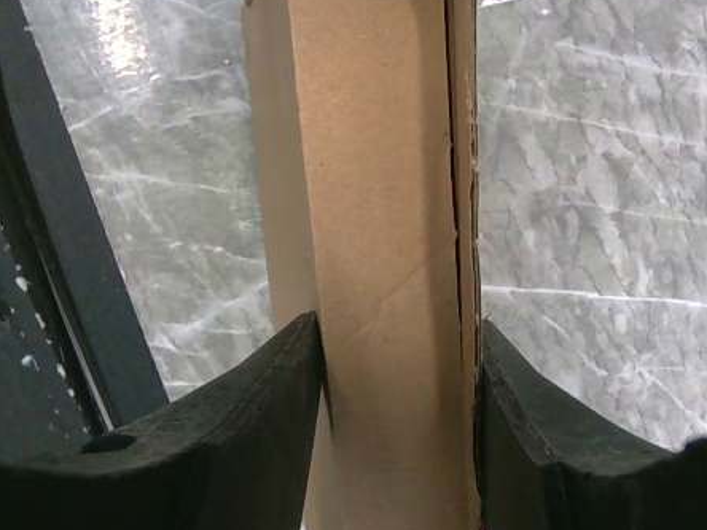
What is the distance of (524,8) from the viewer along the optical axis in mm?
247

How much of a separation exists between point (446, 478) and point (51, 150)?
0.197 meters

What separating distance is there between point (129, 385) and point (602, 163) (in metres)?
0.226

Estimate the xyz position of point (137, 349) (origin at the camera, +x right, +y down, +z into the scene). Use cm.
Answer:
(-9.0, 3.5, 27.3)

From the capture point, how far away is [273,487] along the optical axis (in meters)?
0.096

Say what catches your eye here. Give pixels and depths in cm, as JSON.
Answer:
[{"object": "grey marbled table", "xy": [691, 163], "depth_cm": 26.8}, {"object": "paper box", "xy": [365, 163], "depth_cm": 12.3}, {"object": "dark rail", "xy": [40, 194], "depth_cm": 25.4}]

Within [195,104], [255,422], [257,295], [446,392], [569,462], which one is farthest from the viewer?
[257,295]

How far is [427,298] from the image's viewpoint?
0.130 m

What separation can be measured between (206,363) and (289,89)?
0.560 ft

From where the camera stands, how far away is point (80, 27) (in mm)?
237

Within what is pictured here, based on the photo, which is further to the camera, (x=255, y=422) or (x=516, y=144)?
(x=516, y=144)

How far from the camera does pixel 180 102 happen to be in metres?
0.246

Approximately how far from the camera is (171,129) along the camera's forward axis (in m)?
0.249

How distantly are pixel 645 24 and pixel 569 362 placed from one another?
154mm

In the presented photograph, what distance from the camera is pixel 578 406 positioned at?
88 millimetres

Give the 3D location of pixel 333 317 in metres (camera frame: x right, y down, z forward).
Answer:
(-0.004, 0.011, 0.132)

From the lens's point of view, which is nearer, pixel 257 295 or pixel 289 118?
pixel 289 118

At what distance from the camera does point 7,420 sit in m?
0.271
